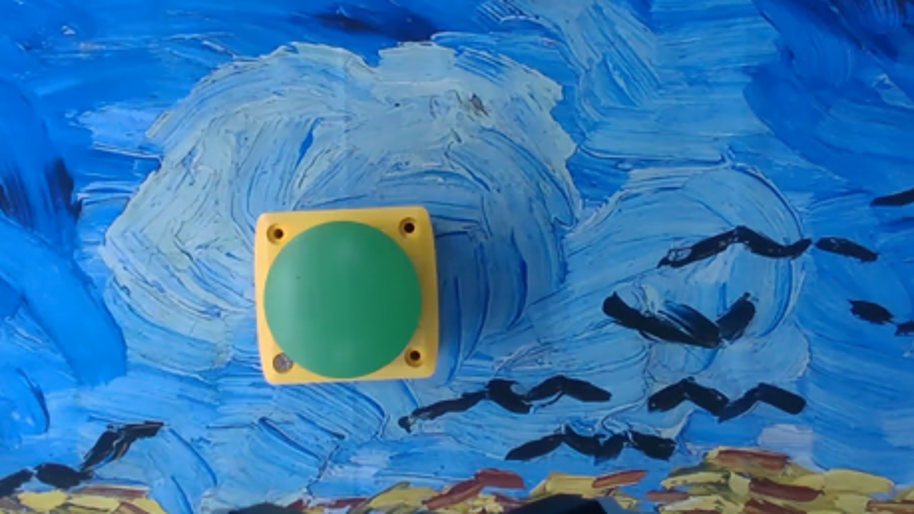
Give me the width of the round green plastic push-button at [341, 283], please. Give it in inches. 2 inches
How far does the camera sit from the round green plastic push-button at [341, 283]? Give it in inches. 13 inches
